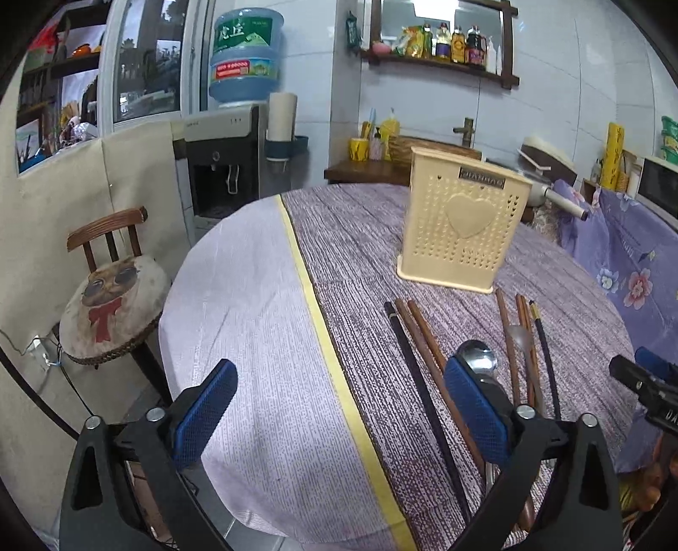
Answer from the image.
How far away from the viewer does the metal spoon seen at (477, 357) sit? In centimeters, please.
approx. 18.6 cm
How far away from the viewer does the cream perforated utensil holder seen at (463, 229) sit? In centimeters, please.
approx. 26.4 cm
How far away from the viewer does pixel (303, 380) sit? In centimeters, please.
approx. 19.1 cm
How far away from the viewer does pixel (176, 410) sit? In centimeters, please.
approx. 6.5 cm
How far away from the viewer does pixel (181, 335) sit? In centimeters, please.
approx. 21.7 cm
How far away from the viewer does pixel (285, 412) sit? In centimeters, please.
approx. 16.6 cm
